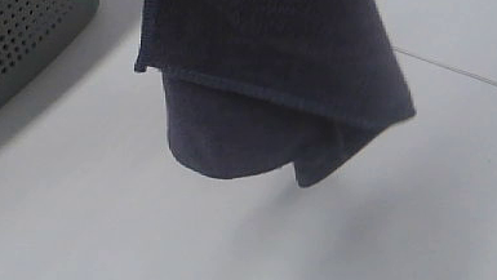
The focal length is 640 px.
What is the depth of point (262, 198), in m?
0.547
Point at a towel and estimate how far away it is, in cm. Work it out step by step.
Pixel: (327, 80)
Opposite edges: (141, 43), (389, 41)
Apparent span = sqrt((389 - 141)^2 + (43 - 41)^2) = 248 px
Physical span ≈ 12.8 cm
Distance = focal length * physical span / apparent span = 640 * 12.8 / 248 = 33.0 cm
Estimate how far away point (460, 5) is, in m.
0.690
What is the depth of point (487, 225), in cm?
51.7
